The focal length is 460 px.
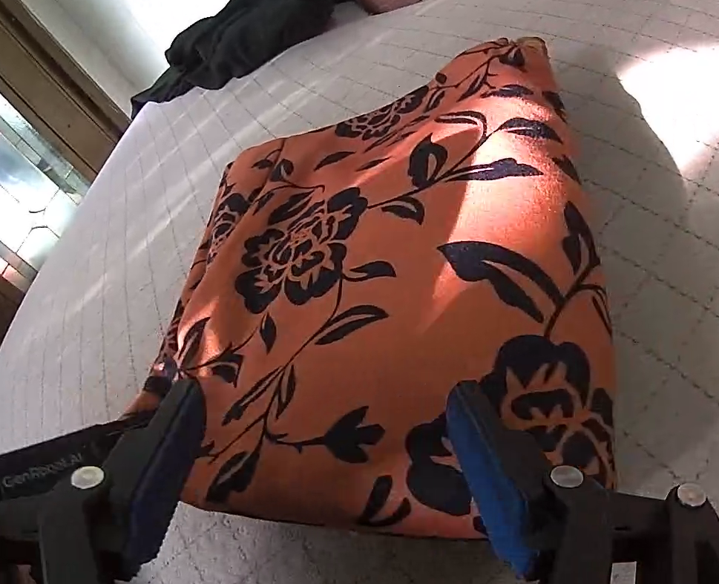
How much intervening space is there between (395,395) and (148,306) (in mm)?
289

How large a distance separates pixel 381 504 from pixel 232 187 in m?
0.22

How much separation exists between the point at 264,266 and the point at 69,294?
39.5 centimetres

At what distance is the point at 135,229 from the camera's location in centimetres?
48.5

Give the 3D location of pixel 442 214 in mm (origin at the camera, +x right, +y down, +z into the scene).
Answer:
(34, -32, 185)

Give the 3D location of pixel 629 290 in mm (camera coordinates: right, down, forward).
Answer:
(126, 1, 188)

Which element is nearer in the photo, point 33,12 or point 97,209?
point 97,209

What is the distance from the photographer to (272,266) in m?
0.23

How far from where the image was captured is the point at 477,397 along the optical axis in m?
0.11

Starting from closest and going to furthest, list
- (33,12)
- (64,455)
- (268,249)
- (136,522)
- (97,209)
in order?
(136,522)
(64,455)
(268,249)
(97,209)
(33,12)

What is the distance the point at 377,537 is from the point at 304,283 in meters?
0.12

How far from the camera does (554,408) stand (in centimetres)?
12.8

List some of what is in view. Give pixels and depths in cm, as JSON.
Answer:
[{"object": "garment", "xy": [388, 290], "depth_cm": 17.6}]

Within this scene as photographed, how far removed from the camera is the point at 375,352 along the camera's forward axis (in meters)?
0.16

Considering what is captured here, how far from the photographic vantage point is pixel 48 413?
0.34 metres

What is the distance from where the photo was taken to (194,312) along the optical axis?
233 mm

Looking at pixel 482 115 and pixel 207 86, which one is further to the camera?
pixel 207 86

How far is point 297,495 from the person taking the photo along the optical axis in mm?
151
